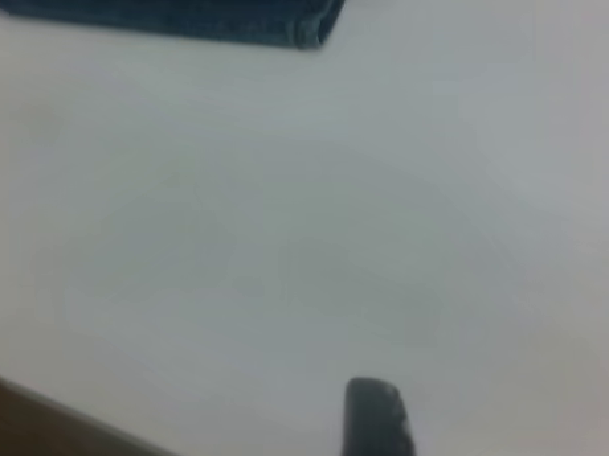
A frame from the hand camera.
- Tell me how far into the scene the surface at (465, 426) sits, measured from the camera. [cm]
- Maybe 41.0 cm.
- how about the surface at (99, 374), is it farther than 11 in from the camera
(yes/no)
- yes
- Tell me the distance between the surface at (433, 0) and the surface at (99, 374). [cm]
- That's roughly 33.2 cm.
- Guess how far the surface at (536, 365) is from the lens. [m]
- Its depth is about 0.428 m.
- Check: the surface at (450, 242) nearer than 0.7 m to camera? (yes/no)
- yes
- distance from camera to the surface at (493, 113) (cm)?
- About 50.8 cm from the camera.
